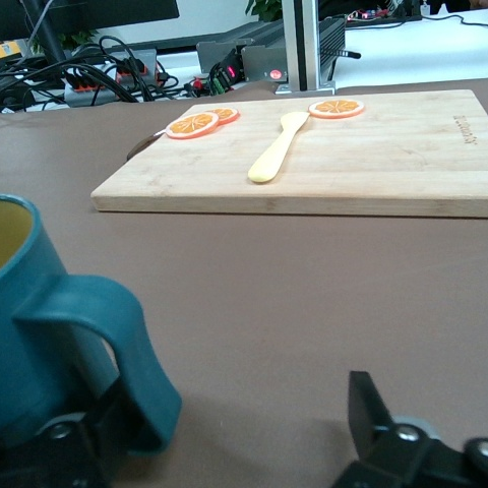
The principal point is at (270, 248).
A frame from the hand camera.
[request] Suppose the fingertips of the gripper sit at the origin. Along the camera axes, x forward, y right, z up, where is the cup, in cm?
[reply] -5.6, -5.6, 4.1
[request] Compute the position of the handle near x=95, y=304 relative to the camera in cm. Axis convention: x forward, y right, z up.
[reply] 10.8, -4.8, -1.6
